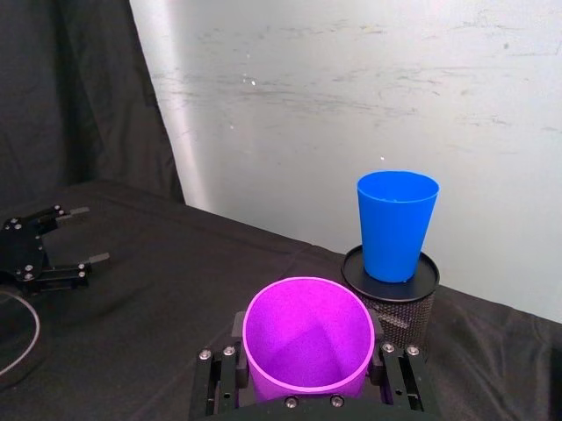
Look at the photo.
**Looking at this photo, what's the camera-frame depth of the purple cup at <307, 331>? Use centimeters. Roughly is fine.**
17

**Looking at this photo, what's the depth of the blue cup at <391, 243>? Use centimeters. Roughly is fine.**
27

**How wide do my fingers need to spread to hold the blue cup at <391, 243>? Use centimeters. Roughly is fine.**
5

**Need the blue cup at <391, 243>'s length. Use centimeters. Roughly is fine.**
9

